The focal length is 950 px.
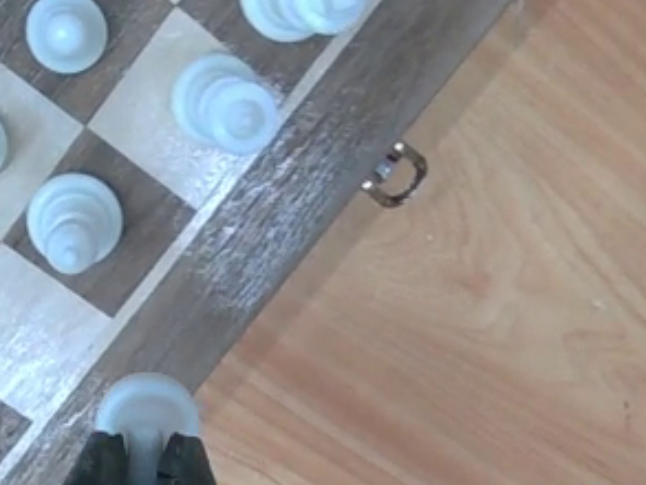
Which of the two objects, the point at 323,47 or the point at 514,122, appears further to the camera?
the point at 514,122

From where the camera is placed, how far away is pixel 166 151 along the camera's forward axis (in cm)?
20.1

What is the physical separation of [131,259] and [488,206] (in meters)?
0.094

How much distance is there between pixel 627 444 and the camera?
0.274 meters

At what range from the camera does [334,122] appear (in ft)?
0.681

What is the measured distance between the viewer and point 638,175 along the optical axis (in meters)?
0.255

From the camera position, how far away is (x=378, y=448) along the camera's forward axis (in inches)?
10.12

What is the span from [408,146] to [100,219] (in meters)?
0.082

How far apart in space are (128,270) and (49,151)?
0.101ft

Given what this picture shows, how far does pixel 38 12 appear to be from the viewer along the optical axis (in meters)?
0.184

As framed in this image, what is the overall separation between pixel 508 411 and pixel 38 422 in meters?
0.127

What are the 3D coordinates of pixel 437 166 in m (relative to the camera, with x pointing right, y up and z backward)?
(0.027, 0.018, -0.242)

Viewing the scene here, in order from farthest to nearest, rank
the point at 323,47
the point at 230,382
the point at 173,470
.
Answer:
1. the point at 230,382
2. the point at 323,47
3. the point at 173,470

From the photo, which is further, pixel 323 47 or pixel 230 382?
pixel 230 382

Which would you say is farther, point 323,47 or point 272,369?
point 272,369

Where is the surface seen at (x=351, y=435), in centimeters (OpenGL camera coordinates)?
(0.7, -5.2, -25.4)

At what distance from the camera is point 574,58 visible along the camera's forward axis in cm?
24.3

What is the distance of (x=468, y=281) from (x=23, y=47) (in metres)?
0.126

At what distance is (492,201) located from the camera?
0.248m

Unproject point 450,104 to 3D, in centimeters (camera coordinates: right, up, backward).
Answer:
(3.0, 3.3, -23.9)

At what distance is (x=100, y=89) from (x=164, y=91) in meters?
0.013

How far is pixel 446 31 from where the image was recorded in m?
0.209

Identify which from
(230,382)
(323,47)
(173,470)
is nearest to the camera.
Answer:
(173,470)
